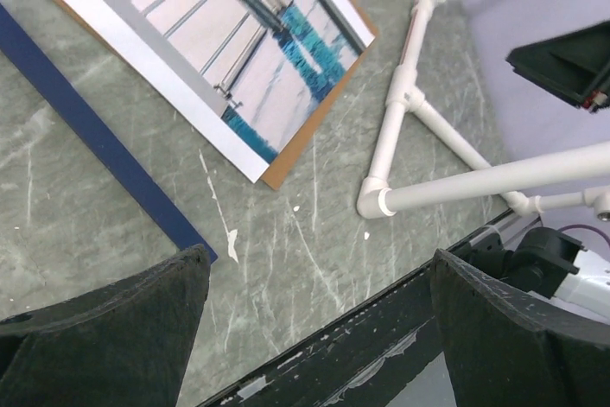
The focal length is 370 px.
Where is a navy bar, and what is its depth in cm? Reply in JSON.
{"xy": [112, 155], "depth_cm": 29.2}
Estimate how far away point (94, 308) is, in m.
0.083
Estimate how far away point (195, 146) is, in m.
0.354
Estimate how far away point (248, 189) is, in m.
0.381
